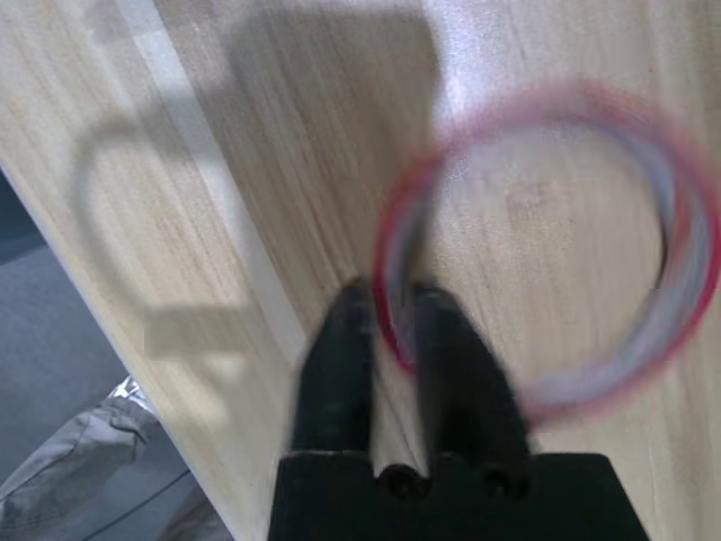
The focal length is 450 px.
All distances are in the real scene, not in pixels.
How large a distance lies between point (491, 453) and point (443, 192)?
0.068m

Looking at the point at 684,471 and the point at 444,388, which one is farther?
the point at 684,471

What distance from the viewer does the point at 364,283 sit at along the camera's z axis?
126mm

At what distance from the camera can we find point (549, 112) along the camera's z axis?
0.369 ft

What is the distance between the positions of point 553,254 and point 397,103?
0.199ft

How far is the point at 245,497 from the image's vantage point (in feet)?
0.489

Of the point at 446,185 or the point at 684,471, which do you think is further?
the point at 684,471

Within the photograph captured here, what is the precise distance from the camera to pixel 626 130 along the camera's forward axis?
0.114 meters

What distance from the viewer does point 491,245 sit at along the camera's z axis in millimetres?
125

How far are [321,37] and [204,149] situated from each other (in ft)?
0.131

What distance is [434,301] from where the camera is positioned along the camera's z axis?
112mm

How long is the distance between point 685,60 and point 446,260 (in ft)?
0.245

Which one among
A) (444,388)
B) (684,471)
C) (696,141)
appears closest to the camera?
(444,388)

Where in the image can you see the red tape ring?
[541, 247]

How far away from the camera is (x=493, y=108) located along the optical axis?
4.41 inches

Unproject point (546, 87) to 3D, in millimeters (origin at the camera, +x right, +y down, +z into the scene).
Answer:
(48, -45, 110)

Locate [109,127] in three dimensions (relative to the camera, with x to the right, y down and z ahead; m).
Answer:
(-0.062, -0.036, 0.112)

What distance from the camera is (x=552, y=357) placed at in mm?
137
